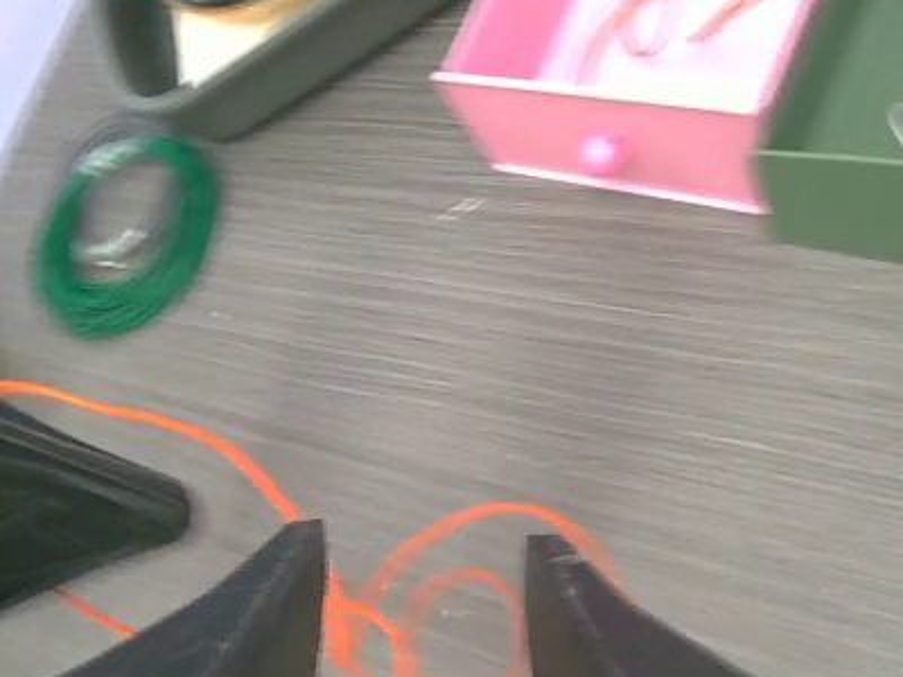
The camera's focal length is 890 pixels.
The approach-axis offset between the TCP and the pink box at 556,100 is 27.6 centimetres.
Measured along the approach axis, the fingertips are short of the green box at 847,190 by 20.5 centimetres.
Measured at the fingertips, my distance to the round pink knob at 601,152 is 29.4 centimetres.
